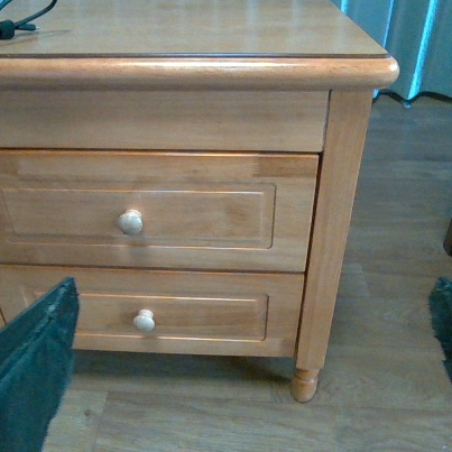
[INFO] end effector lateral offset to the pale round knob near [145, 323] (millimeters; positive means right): -83
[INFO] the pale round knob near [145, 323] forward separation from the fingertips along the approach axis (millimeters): 294
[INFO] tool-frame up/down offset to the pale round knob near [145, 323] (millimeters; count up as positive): -325
